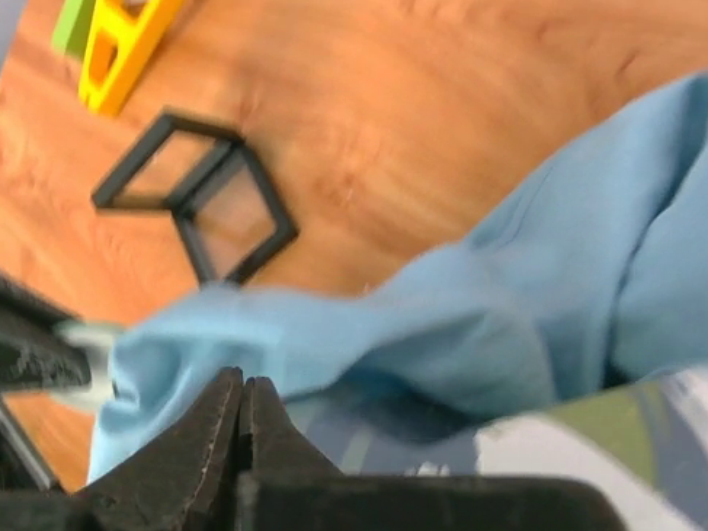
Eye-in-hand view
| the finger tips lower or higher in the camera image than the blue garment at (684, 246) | lower |
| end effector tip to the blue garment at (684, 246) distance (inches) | 5 |
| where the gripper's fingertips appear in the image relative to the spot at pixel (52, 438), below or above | above |
